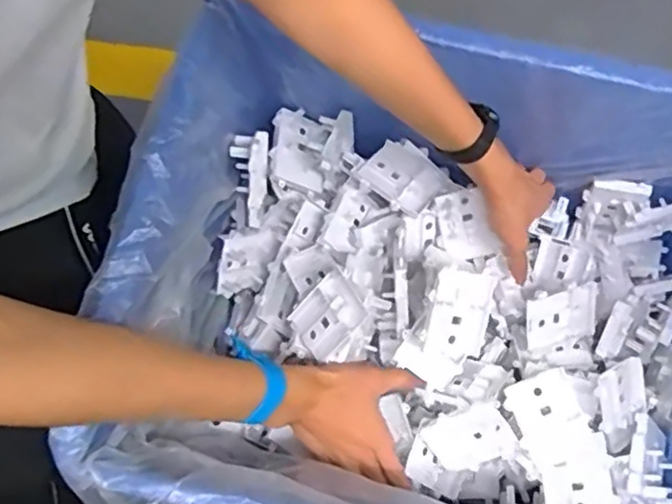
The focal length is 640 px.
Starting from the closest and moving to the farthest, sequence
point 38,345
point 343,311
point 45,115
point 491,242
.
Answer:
1. point 38,345
2. point 45,115
3. point 343,311
4. point 491,242

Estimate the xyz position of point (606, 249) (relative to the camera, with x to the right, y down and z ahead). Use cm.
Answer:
(29.8, -0.3, 68.0)

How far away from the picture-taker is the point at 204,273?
619 mm

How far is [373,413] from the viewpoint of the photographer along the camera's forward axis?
56.7cm

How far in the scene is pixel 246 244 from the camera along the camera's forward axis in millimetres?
633

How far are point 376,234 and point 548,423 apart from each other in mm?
251

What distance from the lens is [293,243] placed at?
0.645m

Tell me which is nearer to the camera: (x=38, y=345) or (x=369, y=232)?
(x=38, y=345)

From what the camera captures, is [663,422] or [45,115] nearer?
[45,115]

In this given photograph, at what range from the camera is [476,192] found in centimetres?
63.1

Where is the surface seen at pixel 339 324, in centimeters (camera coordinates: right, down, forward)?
(0.4, 6.7, 58.7)

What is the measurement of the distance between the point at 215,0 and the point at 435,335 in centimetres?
34.0

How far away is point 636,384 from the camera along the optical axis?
23.89 inches

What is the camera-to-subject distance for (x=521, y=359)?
63.9 cm

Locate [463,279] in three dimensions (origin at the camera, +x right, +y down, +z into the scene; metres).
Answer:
(0.118, 0.025, 0.579)

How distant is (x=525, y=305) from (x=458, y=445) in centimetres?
16.0

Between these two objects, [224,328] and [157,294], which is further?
[224,328]

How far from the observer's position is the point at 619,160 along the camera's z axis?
1.986 ft

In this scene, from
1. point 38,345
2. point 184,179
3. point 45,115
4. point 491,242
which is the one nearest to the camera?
point 38,345

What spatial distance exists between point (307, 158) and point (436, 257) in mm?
173

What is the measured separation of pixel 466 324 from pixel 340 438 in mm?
157

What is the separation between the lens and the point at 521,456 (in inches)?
23.11

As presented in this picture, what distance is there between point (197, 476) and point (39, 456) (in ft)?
0.439
